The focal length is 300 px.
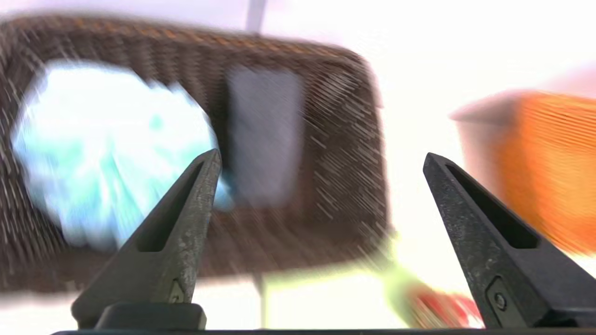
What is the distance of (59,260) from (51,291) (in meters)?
0.03

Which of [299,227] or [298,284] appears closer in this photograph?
[299,227]

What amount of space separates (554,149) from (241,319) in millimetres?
536

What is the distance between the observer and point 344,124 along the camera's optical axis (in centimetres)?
30.2

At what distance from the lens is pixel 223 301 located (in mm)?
298

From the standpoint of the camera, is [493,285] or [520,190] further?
[520,190]

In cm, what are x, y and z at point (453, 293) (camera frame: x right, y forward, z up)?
(14.9, 28.4, -11.9)

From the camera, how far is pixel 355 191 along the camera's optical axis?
283 millimetres

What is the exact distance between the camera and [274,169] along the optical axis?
301 mm

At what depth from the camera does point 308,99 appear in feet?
1.10

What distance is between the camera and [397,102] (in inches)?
16.68

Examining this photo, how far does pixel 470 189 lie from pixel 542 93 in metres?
0.41

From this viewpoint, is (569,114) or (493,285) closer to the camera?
(493,285)

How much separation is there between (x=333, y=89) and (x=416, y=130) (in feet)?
0.58

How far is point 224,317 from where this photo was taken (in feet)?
0.97

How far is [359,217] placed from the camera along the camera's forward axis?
0.28 m

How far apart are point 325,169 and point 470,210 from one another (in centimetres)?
23.3

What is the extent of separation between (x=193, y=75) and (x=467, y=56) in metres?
0.30

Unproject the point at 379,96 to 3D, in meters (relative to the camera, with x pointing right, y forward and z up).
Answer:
(0.111, 0.407, 0.099)

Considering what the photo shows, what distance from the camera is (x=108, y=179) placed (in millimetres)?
202

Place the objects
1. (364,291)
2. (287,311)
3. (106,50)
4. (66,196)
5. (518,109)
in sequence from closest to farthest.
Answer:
1. (66,196)
2. (106,50)
3. (287,311)
4. (364,291)
5. (518,109)

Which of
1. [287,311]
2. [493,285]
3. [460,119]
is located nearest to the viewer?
[493,285]

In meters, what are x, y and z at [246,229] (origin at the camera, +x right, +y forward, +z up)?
(-0.047, 0.277, -0.055)
